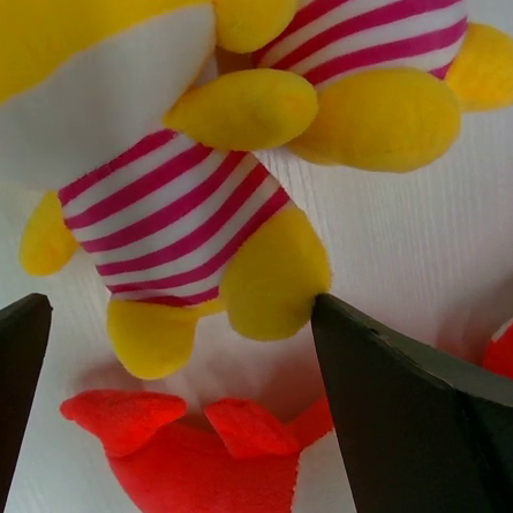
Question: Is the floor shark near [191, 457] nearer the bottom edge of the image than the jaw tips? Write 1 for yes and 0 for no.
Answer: 1

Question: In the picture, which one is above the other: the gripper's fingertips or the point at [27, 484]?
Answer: the gripper's fingertips

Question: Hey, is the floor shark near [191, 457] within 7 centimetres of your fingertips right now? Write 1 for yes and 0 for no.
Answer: 0

